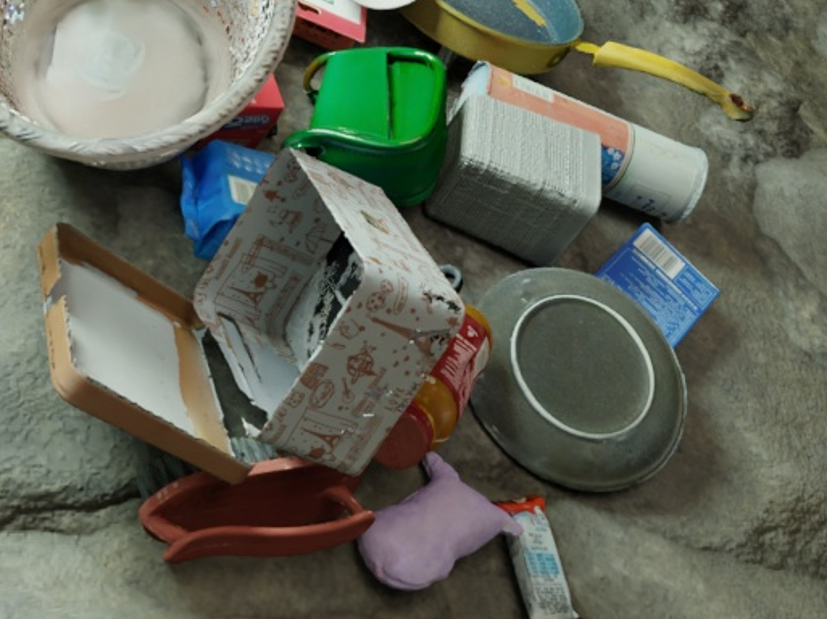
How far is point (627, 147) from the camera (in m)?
1.210
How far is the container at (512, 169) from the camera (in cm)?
116.5
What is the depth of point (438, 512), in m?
0.928
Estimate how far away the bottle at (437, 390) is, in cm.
97.4
